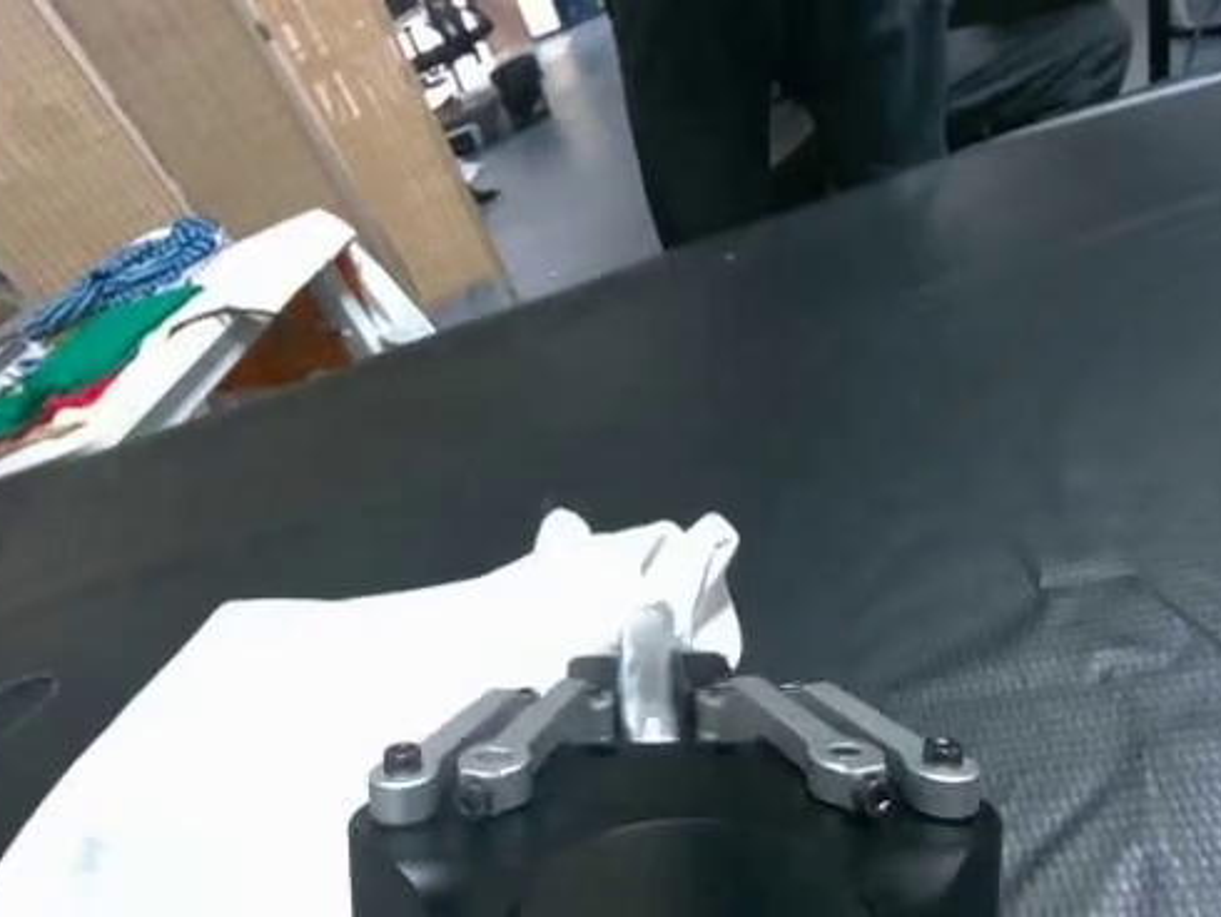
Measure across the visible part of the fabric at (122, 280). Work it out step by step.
True size ≈ 30.0 cm
Edge pixels: (26, 331), (221, 229)
Size in pixels = √((221 - 26)² + (331 - 229)²) = 220 px
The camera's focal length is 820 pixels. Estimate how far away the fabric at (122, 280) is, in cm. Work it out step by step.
Distance from the camera = focal length · true size / size in pixels = 820 · 30.0 / 220 = 111.8 cm
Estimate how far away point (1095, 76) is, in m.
1.174
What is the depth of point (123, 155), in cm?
215.7
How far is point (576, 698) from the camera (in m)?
0.195
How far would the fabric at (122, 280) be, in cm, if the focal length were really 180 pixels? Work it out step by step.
Distance from the camera = focal length · true size / size in pixels = 180 · 30.0 / 220 = 24.5 cm
